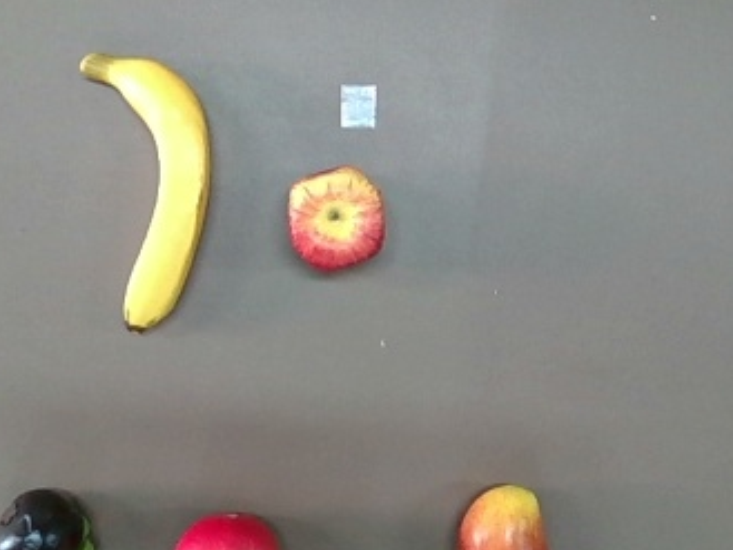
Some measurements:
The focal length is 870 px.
Prompt: A cursor meant for the apple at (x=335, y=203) was placed on the banana by mistake. Which direction, as seen in this photo, corrects it: left or right? Answer in JSON.
Response: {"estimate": "right"}

Prompt: If a flashlight at the apple were aimed straight at the banana, which way across the photo would its beam point, right or left? Answer in JSON.
Response: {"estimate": "left"}

